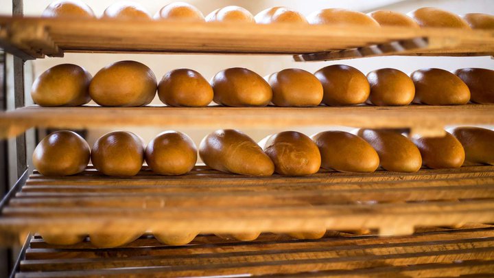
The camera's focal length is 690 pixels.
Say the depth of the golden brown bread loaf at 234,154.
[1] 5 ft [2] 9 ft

[1]

